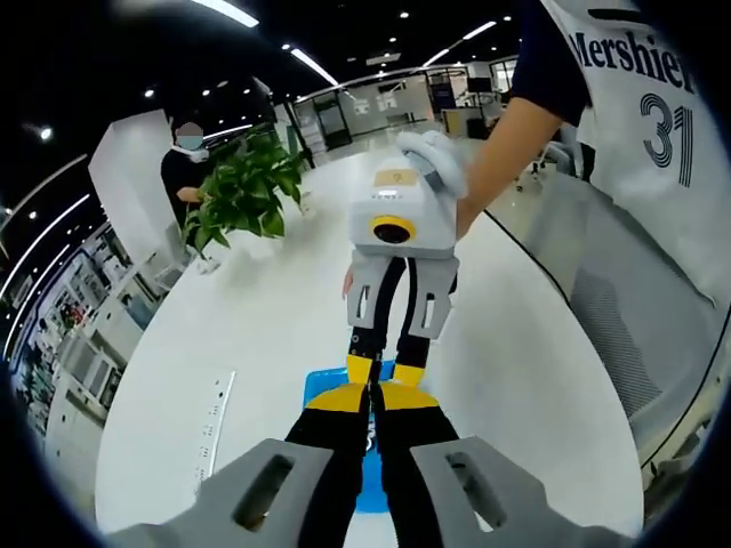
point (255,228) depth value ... 541 millimeters
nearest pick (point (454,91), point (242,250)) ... point (242,250)
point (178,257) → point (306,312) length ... 2269 millimeters
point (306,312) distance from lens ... 441 millimeters
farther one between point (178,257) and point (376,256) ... point (178,257)
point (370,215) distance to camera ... 140 millimeters
